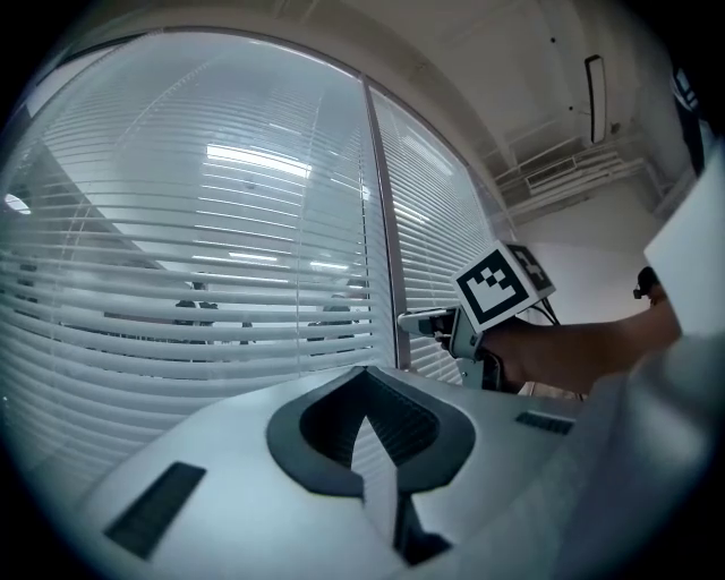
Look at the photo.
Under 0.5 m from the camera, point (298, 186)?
Yes
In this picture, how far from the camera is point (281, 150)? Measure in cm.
23.4 cm
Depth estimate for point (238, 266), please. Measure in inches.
7.2 in
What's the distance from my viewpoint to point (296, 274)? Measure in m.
0.224 m
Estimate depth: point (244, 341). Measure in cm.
17.2 cm
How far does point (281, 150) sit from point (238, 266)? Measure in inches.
8.8 in
